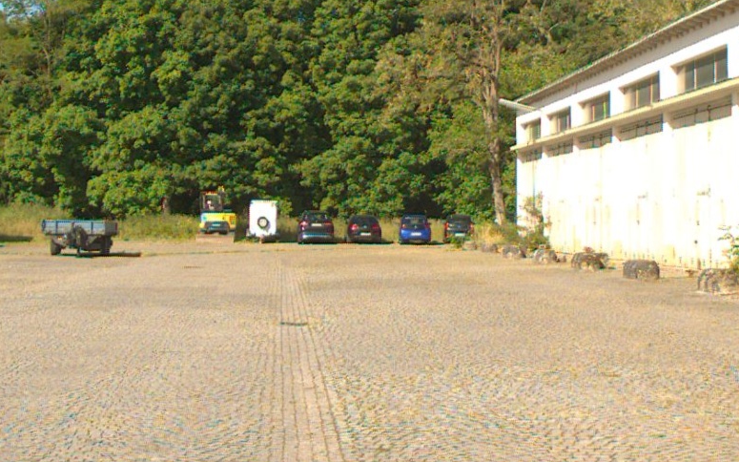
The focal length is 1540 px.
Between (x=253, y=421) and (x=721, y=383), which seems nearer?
(x=253, y=421)

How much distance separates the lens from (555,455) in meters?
9.96

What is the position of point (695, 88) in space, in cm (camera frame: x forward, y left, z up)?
(3688, -777, 324)

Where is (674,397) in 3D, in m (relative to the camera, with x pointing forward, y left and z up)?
(12.49, -2.45, -1.27)

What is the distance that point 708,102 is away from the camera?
117ft

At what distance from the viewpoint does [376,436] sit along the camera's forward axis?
11.1m

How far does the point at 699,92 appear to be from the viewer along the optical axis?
34.9m

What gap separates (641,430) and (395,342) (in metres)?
8.87

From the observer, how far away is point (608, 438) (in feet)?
34.4

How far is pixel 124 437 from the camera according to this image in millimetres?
11176

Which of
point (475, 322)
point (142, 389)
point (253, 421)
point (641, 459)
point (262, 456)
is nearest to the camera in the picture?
point (641, 459)

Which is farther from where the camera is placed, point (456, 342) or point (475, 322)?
point (475, 322)

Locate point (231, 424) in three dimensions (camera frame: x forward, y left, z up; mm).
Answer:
(11798, 1062, -1411)

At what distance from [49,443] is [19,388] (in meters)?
3.76

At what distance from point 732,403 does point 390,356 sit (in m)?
6.07

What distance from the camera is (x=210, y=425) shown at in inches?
463

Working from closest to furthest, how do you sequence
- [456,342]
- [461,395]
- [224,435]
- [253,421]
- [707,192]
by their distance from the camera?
[224,435] → [253,421] → [461,395] → [456,342] → [707,192]

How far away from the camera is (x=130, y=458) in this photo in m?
10.0

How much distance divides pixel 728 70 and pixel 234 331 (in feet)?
49.8

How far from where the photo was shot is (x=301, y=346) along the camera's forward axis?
20327 mm

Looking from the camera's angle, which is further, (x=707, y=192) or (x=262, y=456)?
(x=707, y=192)

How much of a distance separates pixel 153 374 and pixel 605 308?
34.7ft

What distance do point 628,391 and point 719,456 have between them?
11.7 feet
